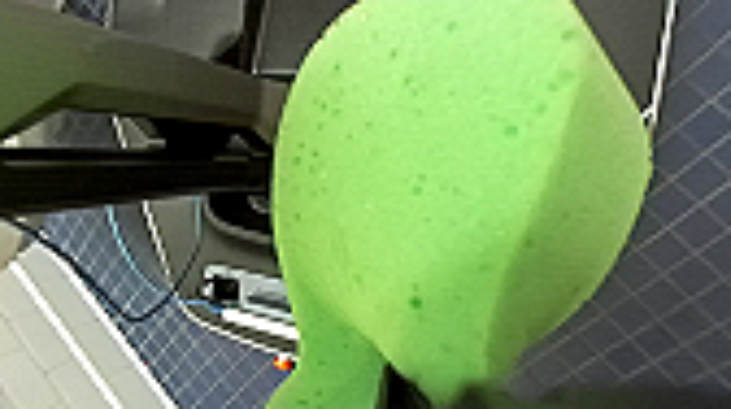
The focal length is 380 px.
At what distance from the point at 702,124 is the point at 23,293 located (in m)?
1.407

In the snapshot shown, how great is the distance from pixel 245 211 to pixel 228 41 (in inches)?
7.94

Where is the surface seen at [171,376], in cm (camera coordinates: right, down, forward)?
(-44.6, 41.1, 92.1)

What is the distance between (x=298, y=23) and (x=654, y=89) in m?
0.363

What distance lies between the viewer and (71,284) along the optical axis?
1042mm

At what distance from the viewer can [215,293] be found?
45.6 centimetres

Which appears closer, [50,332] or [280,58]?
[280,58]

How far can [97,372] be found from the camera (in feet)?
3.060

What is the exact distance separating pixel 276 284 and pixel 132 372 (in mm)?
797

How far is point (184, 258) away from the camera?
0.472 m

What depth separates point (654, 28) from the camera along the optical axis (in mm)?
323

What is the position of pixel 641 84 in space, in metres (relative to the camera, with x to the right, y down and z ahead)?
(0.246, -0.106, 0.323)

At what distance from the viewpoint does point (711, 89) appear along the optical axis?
0.452m

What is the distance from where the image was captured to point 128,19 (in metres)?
0.490

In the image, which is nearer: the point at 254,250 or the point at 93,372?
the point at 254,250

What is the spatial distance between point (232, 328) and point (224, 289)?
0.055 metres

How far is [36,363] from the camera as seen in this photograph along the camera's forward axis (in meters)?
0.878

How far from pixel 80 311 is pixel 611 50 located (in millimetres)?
1239

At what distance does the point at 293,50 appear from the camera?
1.469 feet

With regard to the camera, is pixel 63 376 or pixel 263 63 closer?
pixel 263 63

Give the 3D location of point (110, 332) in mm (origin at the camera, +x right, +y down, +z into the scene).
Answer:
(-653, 335, 1011)
